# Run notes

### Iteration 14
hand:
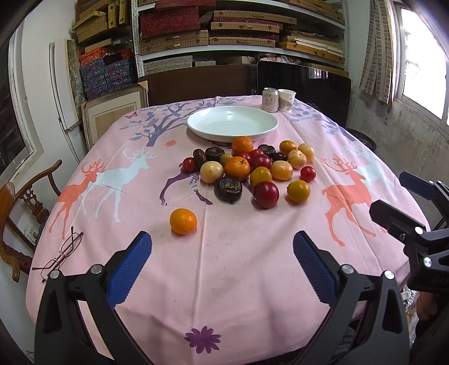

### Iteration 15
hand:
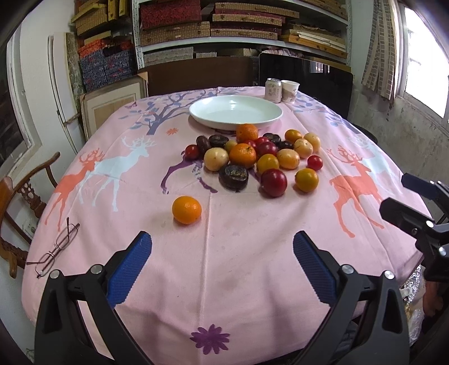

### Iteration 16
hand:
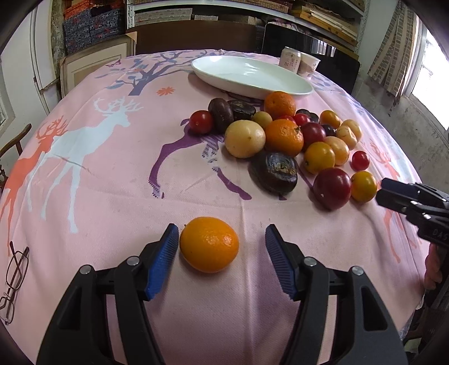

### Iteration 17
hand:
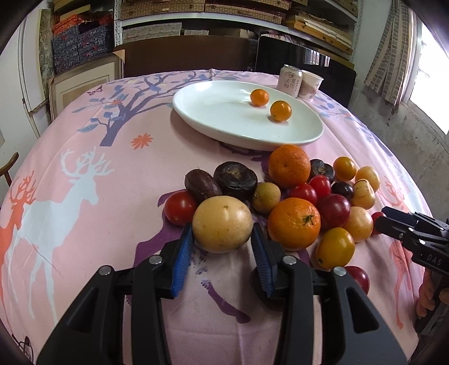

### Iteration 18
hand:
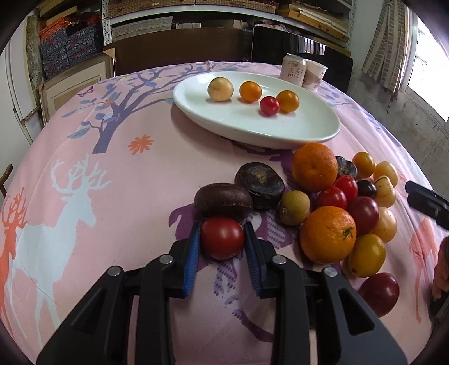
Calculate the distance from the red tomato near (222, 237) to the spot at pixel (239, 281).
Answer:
1.4 inches.
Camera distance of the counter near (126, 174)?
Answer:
6.2 inches.
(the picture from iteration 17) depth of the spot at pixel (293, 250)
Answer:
4.9 inches.
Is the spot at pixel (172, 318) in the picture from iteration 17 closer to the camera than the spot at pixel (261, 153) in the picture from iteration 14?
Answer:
Yes.
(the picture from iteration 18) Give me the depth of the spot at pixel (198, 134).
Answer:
7.9 inches.
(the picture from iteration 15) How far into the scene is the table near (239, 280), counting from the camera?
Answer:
6.2 inches.
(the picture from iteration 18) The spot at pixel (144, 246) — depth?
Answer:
4.5 inches.
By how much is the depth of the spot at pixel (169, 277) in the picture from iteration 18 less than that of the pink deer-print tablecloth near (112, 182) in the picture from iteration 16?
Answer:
2.7 inches.
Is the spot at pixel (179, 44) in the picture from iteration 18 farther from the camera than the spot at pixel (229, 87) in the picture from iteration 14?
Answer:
No.
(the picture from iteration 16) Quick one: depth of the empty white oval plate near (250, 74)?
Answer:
13.5 inches.
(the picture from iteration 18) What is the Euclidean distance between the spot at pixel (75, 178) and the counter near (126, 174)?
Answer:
2.8 inches.
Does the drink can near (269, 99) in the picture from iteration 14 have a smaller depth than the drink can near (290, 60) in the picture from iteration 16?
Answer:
No.
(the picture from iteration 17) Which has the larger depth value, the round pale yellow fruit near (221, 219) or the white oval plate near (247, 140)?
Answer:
The white oval plate.
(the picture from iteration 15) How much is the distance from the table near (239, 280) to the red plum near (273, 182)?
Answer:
5.3 inches.
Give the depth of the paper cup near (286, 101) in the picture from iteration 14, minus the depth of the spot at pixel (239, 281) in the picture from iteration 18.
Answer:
18.2 inches.
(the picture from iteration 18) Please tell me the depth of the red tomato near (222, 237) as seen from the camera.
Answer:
4.0 inches.
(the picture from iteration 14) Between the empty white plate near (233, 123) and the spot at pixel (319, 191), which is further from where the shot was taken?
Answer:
The empty white plate near (233, 123).
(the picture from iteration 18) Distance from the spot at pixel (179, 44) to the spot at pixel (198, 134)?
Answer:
39.2 inches.
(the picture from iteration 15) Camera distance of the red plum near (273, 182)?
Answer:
9.1 inches.
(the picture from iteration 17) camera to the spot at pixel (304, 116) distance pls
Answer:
11.2 inches.
